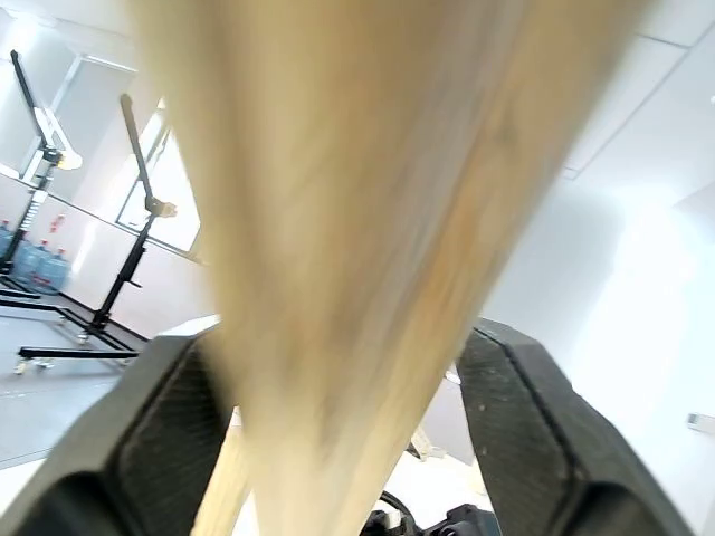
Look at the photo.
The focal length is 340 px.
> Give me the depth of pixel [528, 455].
From the lens, pixel [528, 455] is about 61 mm away.
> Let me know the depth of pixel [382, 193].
The depth of pixel [382, 193] is 65 mm.
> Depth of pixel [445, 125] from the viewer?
The depth of pixel [445, 125] is 64 mm.
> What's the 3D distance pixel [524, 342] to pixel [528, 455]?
Taking depth into account, pixel [524, 342] and pixel [528, 455] are 25 mm apart.
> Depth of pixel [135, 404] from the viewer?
Pixel [135, 404] appears at a camera distance of 61 mm.
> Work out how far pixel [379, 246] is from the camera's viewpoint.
The camera is separated from pixel [379, 246] by 66 mm.
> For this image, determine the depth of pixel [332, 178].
In this image, the depth of pixel [332, 178] is roughly 65 mm.
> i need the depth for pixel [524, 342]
The distance between the lens and pixel [524, 342] is 77 mm.
